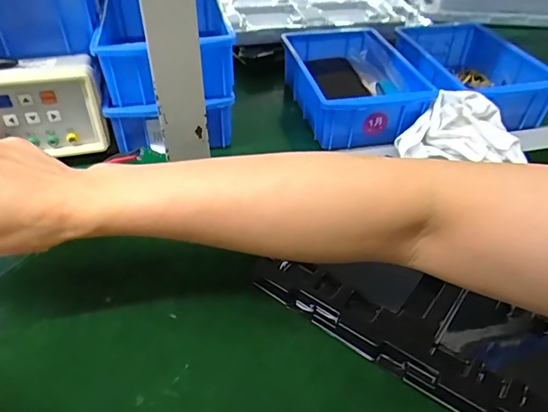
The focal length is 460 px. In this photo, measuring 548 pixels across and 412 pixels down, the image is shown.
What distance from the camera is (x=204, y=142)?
0.421 m

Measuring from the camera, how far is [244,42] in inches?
28.15

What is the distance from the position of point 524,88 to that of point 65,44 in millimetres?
485

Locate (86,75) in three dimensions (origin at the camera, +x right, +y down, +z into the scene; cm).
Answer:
(-17.8, -12.3, 43.6)

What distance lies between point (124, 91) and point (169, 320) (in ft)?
0.790

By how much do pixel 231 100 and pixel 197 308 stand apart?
9.12 inches

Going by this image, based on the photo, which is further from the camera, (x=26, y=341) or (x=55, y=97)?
(x=55, y=97)

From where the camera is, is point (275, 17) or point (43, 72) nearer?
point (43, 72)

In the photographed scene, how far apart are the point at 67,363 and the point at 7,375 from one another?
3.9cm

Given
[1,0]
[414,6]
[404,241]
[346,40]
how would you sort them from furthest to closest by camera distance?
1. [414,6]
2. [346,40]
3. [1,0]
4. [404,241]

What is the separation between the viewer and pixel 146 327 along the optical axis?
0.335 metres

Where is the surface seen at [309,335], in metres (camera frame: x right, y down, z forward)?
(0.026, 0.095, 0.338)

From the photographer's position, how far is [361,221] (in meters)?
0.274

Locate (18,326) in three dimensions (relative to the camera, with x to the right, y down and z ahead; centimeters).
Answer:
(-18.8, 8.8, 33.7)

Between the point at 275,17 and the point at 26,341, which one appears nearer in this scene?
the point at 26,341

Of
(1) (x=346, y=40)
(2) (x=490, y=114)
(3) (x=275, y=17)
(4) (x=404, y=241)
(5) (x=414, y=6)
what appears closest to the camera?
(4) (x=404, y=241)

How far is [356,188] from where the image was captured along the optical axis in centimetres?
27.1

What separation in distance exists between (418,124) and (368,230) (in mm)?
267

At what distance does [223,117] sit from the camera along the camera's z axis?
49.9cm

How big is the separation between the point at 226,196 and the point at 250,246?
0.133ft

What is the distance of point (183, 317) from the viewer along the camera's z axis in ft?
1.125

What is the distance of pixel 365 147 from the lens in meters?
0.523

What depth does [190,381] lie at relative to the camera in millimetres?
306
